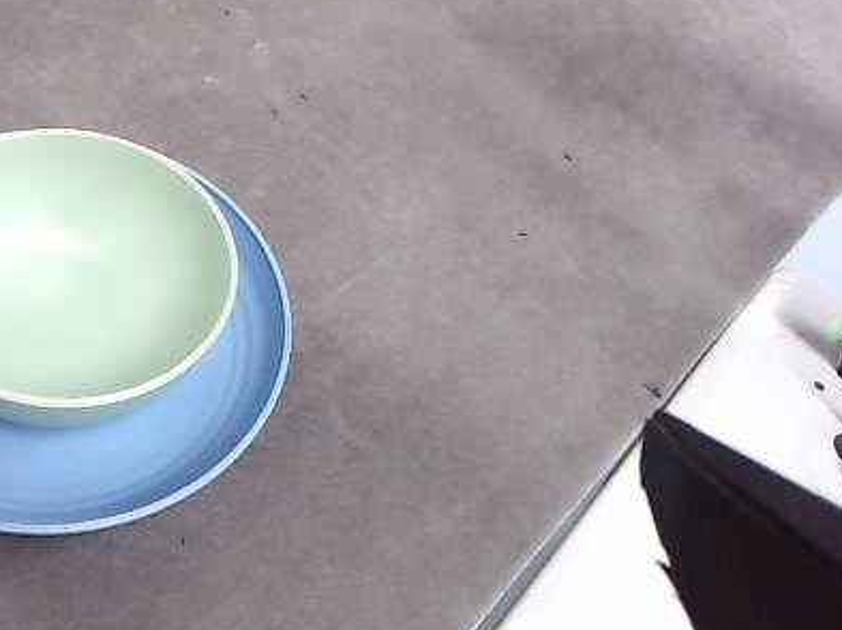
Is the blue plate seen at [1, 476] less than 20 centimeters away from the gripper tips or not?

nope

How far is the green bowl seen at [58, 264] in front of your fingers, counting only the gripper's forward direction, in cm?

31 centimeters

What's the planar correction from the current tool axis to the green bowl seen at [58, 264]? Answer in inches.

left 4 inches, down 4 inches

